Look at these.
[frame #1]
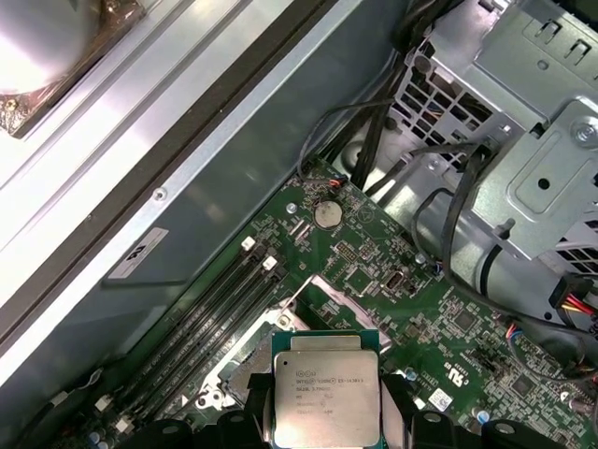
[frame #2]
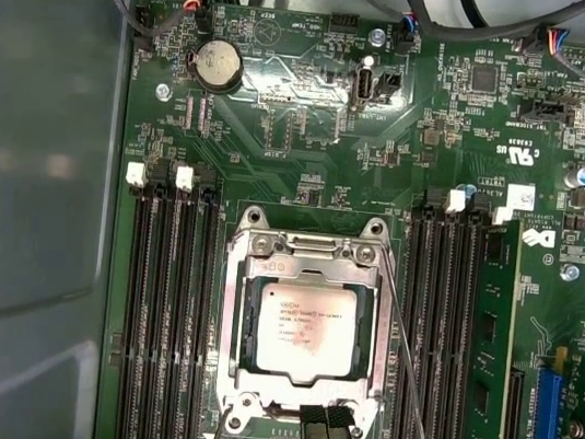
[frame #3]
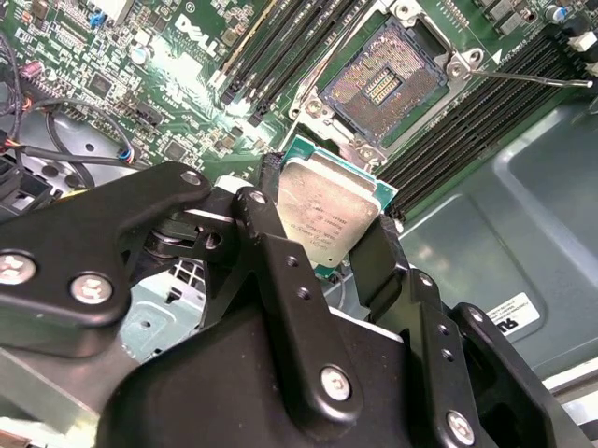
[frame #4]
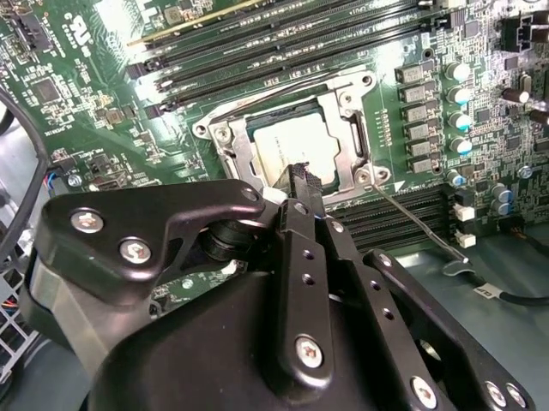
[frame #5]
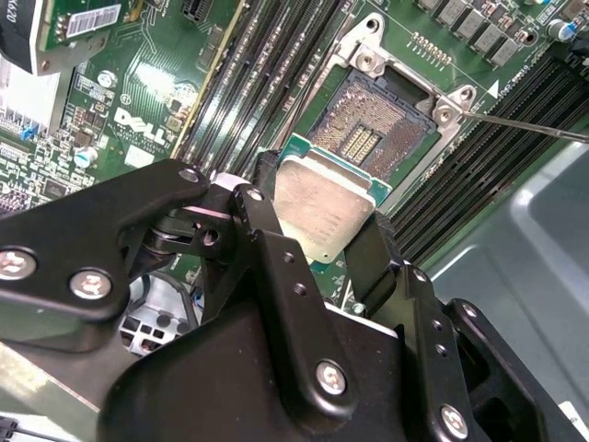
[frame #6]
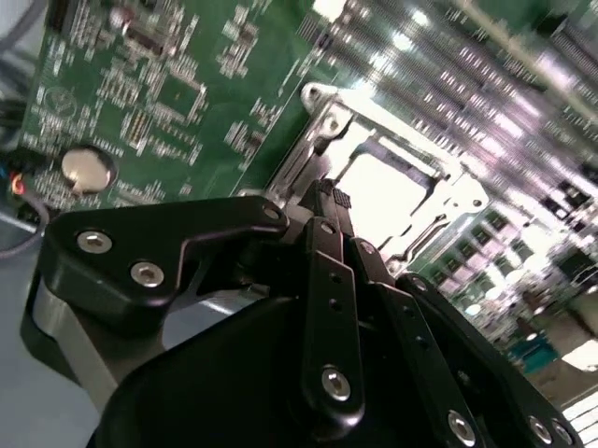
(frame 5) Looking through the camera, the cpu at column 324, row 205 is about 15 cm away.
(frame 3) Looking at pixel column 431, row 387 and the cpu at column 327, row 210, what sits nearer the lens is pixel column 431, row 387.
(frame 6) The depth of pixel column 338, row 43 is 13 cm.
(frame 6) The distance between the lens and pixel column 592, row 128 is 16 cm.
